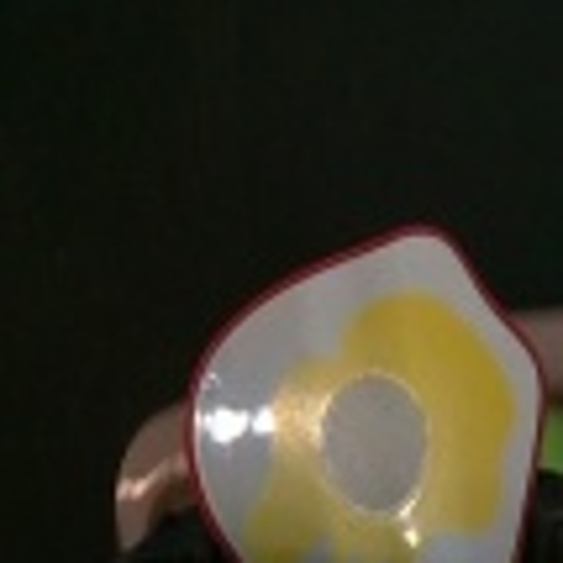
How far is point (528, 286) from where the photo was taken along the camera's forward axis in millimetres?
217

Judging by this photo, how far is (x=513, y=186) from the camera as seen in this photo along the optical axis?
0.22 metres

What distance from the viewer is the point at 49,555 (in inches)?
9.94

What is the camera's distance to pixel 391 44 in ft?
0.75

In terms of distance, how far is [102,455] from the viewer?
0.25m
